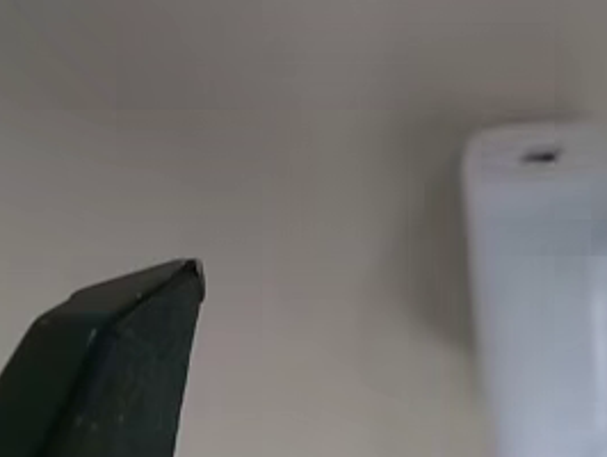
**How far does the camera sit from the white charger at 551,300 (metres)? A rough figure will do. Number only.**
0.12

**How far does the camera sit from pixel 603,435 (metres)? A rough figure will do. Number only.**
0.13

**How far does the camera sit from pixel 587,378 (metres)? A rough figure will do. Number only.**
0.13

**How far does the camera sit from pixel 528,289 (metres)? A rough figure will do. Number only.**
0.12

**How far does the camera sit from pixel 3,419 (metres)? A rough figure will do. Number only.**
0.07

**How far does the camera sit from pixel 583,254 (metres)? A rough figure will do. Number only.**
0.12

